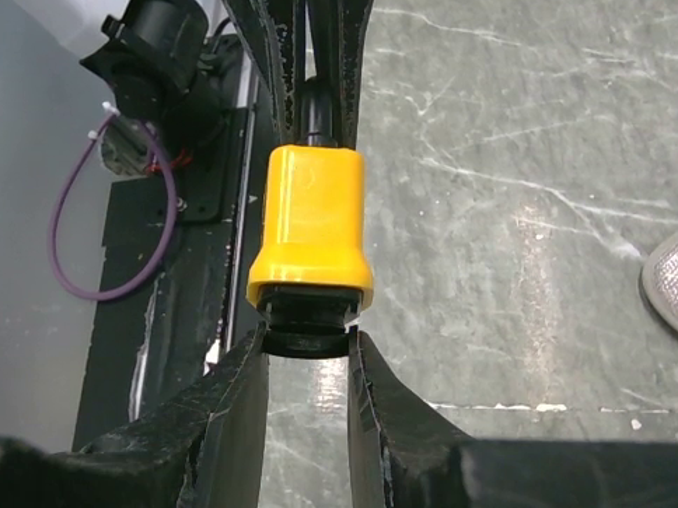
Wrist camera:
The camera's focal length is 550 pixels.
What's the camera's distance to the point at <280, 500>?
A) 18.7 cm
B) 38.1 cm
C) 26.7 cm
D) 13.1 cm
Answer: B
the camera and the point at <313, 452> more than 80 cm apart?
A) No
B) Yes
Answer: A
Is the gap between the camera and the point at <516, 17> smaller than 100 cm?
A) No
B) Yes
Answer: B
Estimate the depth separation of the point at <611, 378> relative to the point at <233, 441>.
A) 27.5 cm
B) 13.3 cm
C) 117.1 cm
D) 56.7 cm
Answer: A
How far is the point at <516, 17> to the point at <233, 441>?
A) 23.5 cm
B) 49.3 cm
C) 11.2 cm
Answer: B
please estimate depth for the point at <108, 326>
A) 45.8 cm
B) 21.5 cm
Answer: A
